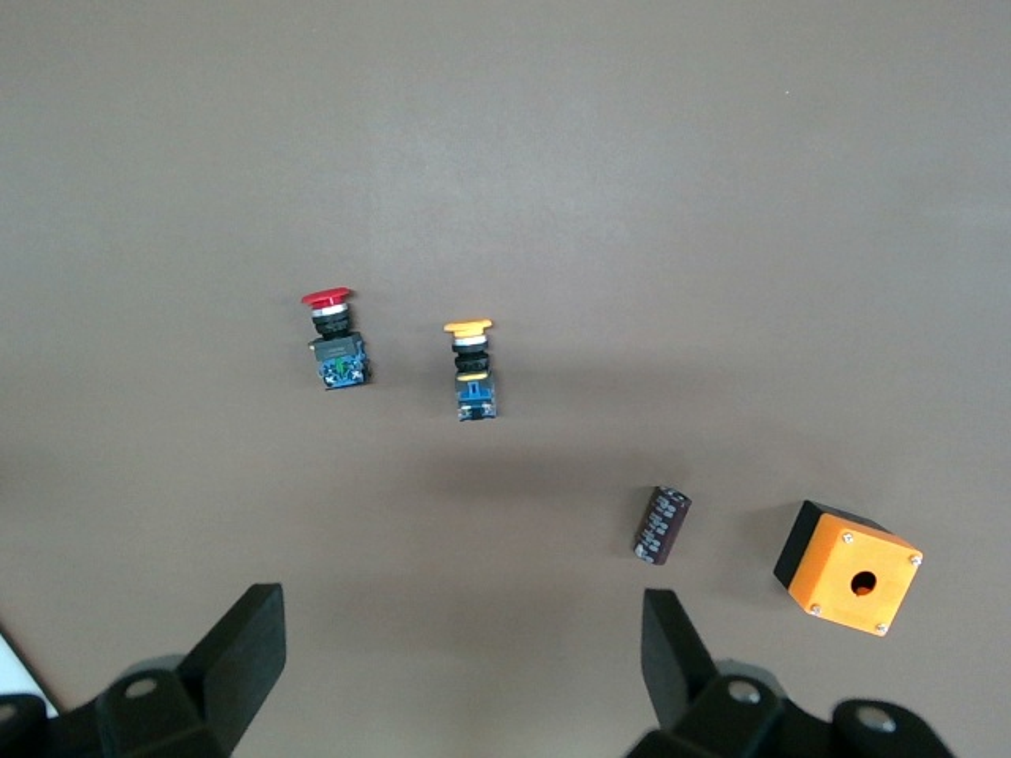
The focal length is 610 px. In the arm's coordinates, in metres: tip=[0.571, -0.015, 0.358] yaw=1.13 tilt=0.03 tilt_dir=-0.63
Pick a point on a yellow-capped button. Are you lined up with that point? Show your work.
Yellow-capped button: at (469, 370)
Going straight down, the gripper lands at: (494, 395)
Offset right in the picture: about -0.019 m
Offset up in the picture: about 0.020 m
Picture right, in the arm's axes = (cos(yaw), sin(yaw)) = (cos(1.13), sin(1.13)) = (0.427, 0.904)
Picture up, in the arm's axes = (-sin(yaw), cos(yaw)) = (-0.904, 0.427)
Move = offset right * picture right + offset up * picture up = -0.019 * (0.427, 0.904) + 0.020 * (-0.904, 0.427) = (-0.026, -0.009) m
Goal = tip + move = (0.571, -0.015) + (-0.026, -0.009) = (0.545, -0.024) m
Distance to move = sqrt((-0.026)^2 + (-0.009)^2) = 0.028 m
Lined up (within 0.02 m)? 0.028 >= 0.02, so no
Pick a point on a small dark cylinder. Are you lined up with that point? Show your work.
Small dark cylinder: at (664, 523)
Going straight down, the gripper lands at: (494, 395)
Offset right in the picture: about 0.141 m
Offset up in the picture: about -0.114 m
Picture right, in the arm's axes = (cos(yaw), sin(yaw)) = (cos(1.13), sin(1.13)) = (0.427, 0.904)
Picture up, in the arm's axes = (-sin(yaw), cos(yaw)) = (-0.904, 0.427)
Move = offset right * picture right + offset up * picture up = 0.141 * (0.427, 0.904) + (-0.114) * (-0.904, 0.427) = (0.163, 0.079) m
Goal = tip + move = (0.571, -0.015) + (0.163, 0.079) = (0.734, 0.064) m
Distance to move = sqrt(0.163^2 + 0.079^2) = 0.181 m
Lined up (within 0.02 m)? 0.181 >= 0.02, so no
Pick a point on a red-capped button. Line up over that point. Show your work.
Red-capped button: at (330, 340)
Going straight down, the gripper lands at: (494, 395)
Offset right in the picture: about -0.130 m
Offset up in the picture: about 0.045 m
Picture right, in the arm's axes = (cos(yaw), sin(yaw)) = (cos(1.13), sin(1.13)) = (0.427, 0.904)
Picture up, in the arm's axes = (-sin(yaw), cos(yaw)) = (-0.904, 0.427)
Move = offset right * picture right + offset up * picture up = -0.130 * (0.427, 0.904) + 0.045 * (-0.904, 0.427) = (-0.096, -0.098) m
Goal = tip + move = (0.571, -0.015) + (-0.096, -0.098) = (0.475, -0.113) m
Distance to move = sqrt((-0.096)^2 + (-0.098)^2) = 0.137 m
Already lined up (within 0.02 m)? 0.137 >= 0.02, so no
